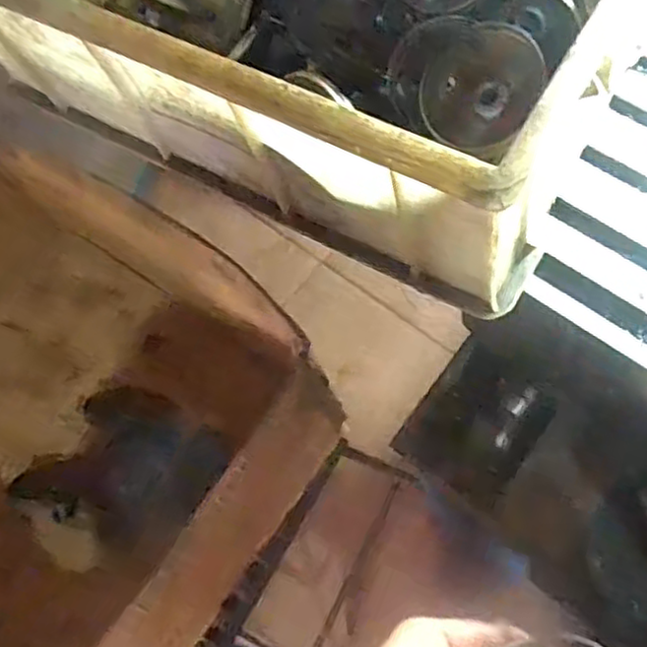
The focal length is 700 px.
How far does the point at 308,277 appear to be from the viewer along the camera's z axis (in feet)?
5.168

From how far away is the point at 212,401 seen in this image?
31.91 inches

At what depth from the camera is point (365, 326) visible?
1498 mm

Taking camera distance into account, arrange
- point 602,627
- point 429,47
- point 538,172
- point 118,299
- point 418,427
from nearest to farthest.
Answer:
point 429,47 → point 538,172 → point 602,627 → point 418,427 → point 118,299

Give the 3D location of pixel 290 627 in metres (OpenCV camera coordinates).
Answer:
(-0.045, 0.542, 1.357)

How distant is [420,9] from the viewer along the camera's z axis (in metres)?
0.426

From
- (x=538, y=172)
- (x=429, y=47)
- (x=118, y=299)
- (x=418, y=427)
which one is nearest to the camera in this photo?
(x=429, y=47)

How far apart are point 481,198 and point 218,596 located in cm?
47.6

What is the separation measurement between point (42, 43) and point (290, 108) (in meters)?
0.240

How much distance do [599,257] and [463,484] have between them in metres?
0.257

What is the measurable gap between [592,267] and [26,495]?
574 mm

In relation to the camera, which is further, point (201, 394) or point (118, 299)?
point (118, 299)

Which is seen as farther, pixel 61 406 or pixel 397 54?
pixel 61 406

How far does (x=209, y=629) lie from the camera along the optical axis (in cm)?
68.8

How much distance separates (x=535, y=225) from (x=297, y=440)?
0.274 metres

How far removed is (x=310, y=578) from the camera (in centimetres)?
136.9

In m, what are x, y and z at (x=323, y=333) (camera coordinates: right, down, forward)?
(0.012, 0.015, 1.542)

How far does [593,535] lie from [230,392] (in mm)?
420

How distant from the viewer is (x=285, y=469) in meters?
0.626

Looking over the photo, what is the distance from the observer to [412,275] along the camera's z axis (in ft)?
1.547

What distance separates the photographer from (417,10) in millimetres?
427

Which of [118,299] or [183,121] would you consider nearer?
[183,121]

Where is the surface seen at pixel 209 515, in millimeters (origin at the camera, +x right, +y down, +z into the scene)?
(-78, 139, 558)
